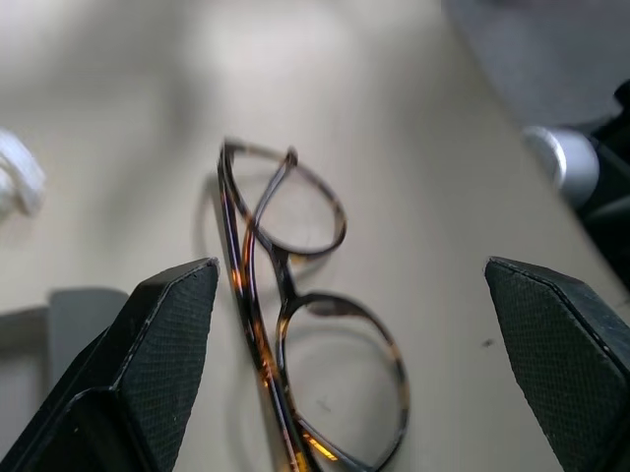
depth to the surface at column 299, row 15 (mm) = 217
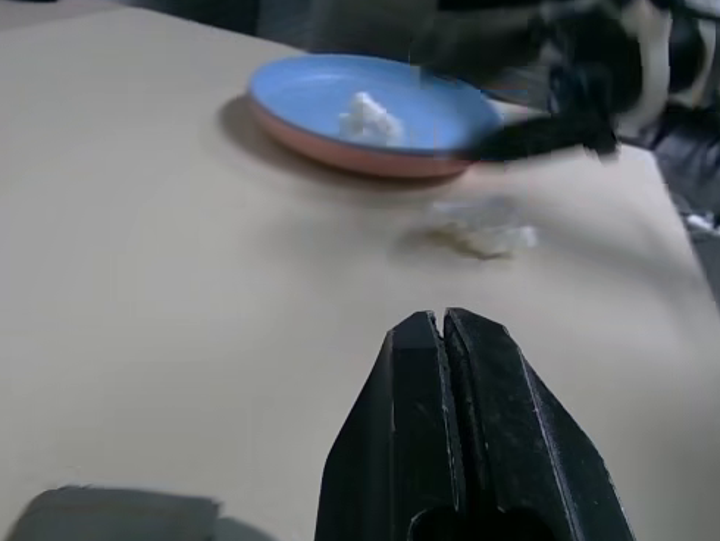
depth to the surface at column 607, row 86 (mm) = 281
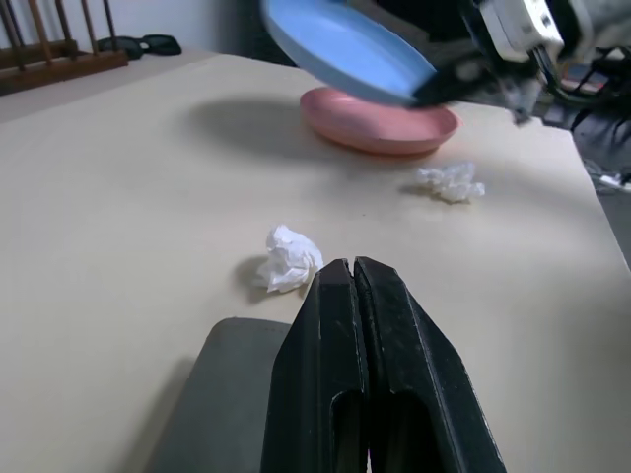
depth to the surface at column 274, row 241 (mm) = 235
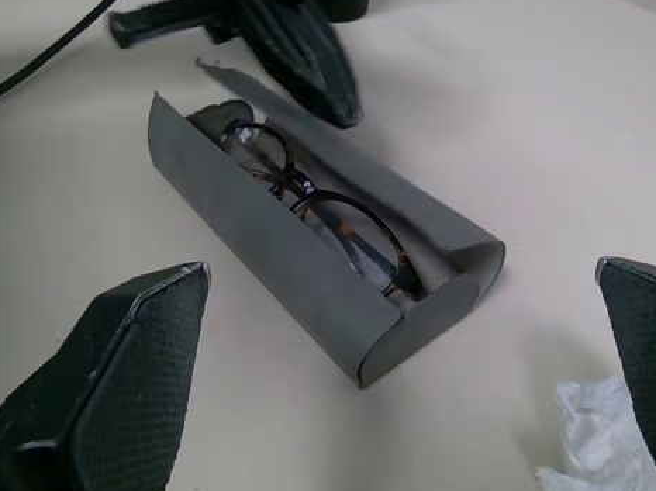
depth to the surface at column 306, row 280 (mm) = 196
